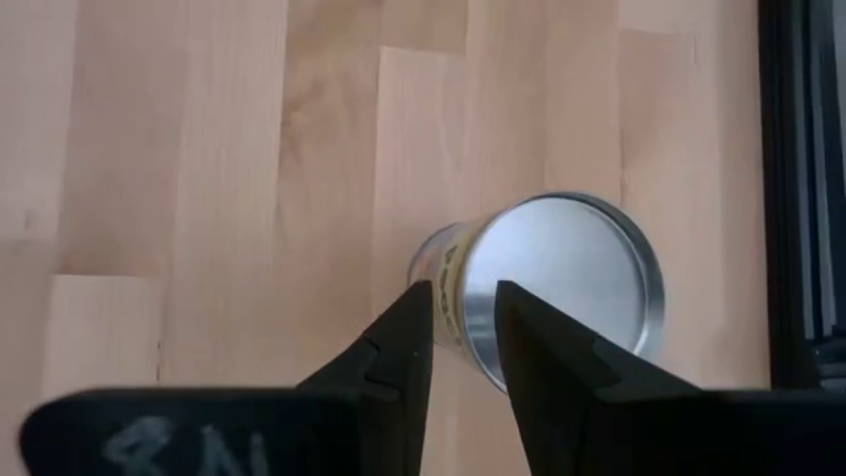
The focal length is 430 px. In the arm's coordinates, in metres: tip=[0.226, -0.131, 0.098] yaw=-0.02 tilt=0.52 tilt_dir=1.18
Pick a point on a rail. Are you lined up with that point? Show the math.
Rail: at (800, 198)
Where the gripper would land: (452, 310)
Error right in the image ≈ 0.235 m
Error up in the image ≈ 0.061 m
Image right, in the arm's axes = (cos(yaw), sin(yaw)) = (cos(-0.02), sin(-0.02)) = (1.000, -0.020)
Image up, in the arm's axes = (-sin(yaw), cos(yaw)) = (0.020, 1.000)
Move = error right × image right + error up × image up = 0.235 × (1.000, -0.020) + 0.061 × (0.020, 1.000) = (0.236, 0.056) m
Target = tip + move = (0.226, -0.131) + (0.236, 0.056) = (0.462, -0.075) m
Distance to move = √(0.236² + 0.056²) = 0.243 m
Lined up (within 0.02 m)? 0.243 ≥ 0.02, so no
